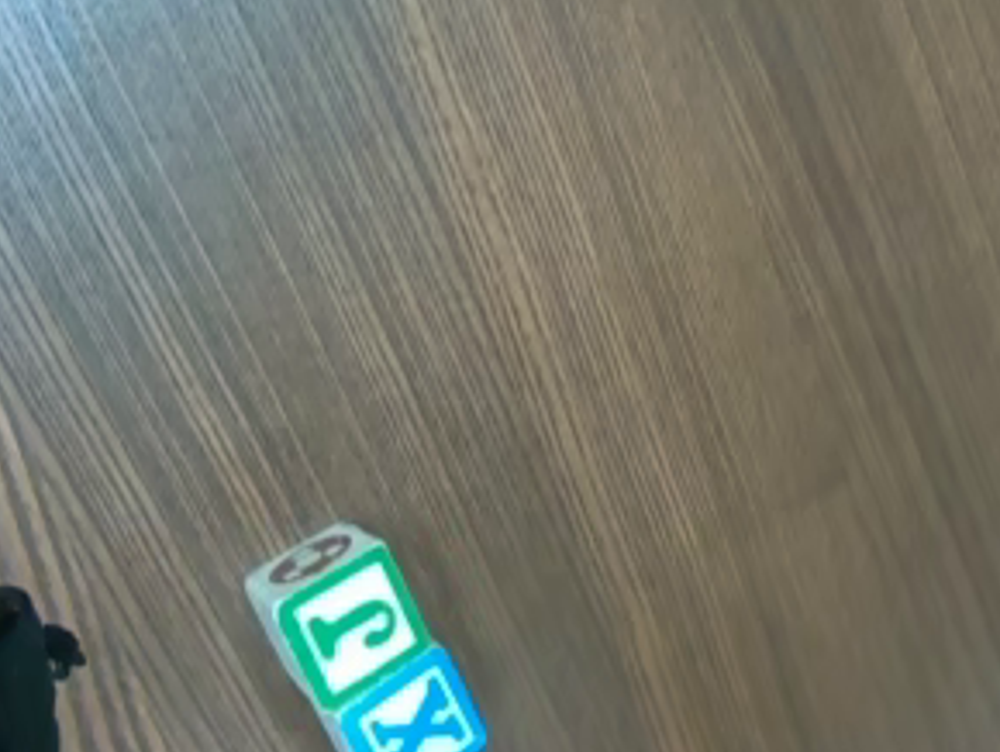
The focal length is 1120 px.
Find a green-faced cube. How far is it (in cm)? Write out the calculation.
Pixel: (332, 598)
Edge pixels: (301, 546), (378, 681)
Size in the image = √((378 - 301)² + (681 - 546)²) = 155 px
Physical size ≈ 3.7 cm
Depth = focal length × physical size / size in the image = 1120 × 3.7 / 155 = 26.7 cm
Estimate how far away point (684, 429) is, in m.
0.345
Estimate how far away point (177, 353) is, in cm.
27.2
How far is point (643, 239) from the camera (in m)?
0.341
